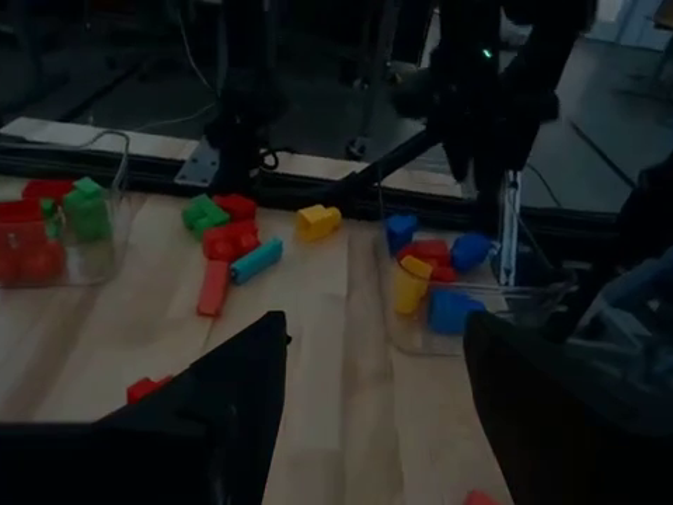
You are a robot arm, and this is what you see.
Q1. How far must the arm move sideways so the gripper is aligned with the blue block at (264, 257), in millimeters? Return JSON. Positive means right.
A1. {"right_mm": -101}

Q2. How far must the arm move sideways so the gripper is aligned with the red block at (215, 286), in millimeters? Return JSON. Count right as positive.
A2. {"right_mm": -146}

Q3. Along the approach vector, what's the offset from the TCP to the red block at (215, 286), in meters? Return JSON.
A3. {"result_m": 0.347}

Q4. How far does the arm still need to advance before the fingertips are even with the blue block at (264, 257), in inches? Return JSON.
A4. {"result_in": 15.7}

